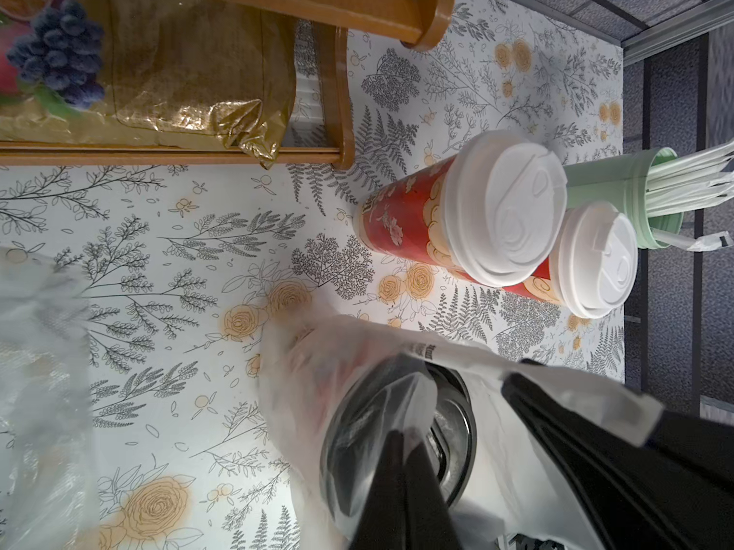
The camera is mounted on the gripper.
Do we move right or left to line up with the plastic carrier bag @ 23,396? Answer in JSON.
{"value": "left"}
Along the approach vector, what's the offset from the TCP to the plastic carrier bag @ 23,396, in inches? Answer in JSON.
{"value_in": 3.4}
